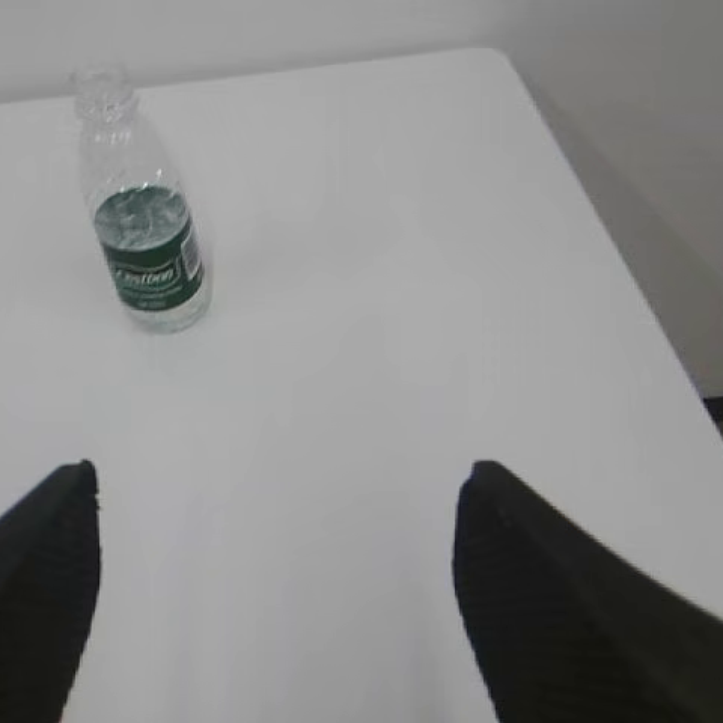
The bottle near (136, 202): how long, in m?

~0.167m.

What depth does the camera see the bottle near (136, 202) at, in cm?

~41.4cm.

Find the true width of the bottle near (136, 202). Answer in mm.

~54mm.

